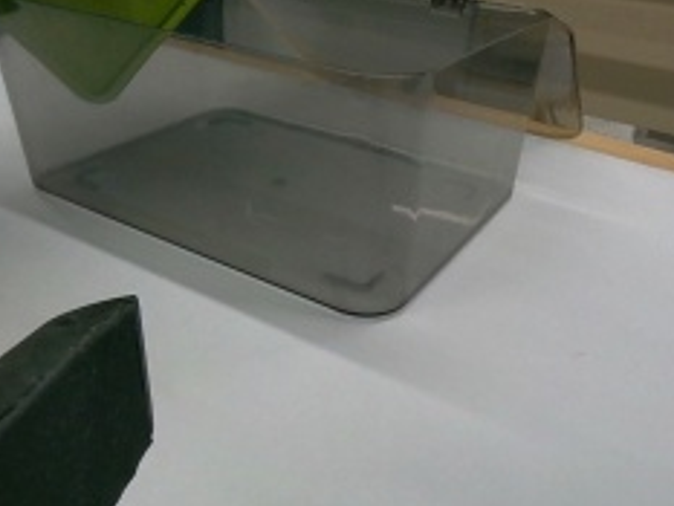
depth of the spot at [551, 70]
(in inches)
14.3 in
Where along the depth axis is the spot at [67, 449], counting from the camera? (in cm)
7.1 cm
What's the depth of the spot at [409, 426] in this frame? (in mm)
205 mm
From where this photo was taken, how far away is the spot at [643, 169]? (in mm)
394 mm
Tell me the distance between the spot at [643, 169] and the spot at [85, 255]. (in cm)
33.2 cm
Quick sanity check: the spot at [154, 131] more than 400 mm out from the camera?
no
